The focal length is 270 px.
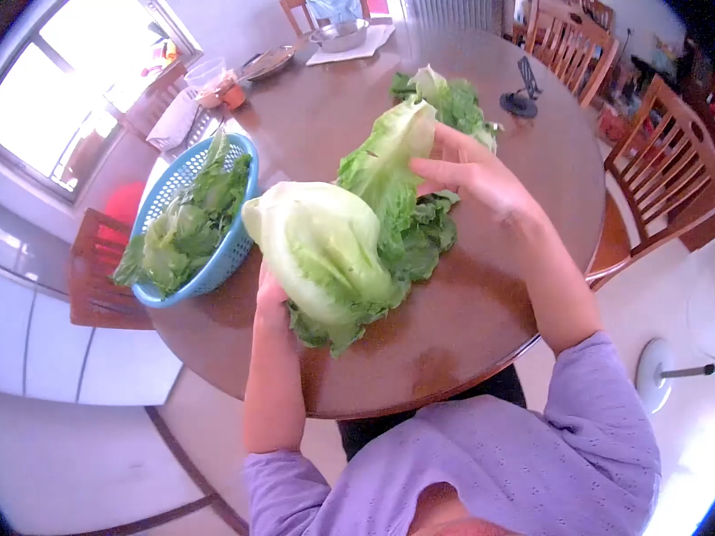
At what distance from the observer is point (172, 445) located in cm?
107.2

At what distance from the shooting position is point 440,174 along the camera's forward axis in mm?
224

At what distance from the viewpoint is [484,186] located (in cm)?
21.2

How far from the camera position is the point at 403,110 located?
219 millimetres

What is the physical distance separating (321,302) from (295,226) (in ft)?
0.192

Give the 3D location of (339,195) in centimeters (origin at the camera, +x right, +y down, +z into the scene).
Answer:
(-1.1, -4.8, 17.5)

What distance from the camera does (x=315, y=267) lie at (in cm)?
16.7

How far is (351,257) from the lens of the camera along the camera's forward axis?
6.68 inches

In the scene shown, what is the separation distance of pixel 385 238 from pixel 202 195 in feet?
0.994

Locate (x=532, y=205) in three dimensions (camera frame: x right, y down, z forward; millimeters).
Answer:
(164, -61, 215)

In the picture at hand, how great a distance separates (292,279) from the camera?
0.544 feet

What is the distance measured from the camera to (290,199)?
0.155 m

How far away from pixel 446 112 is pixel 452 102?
1.11 inches

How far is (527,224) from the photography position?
22.2 centimetres

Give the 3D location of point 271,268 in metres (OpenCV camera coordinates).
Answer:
(-0.052, 0.000, 0.159)
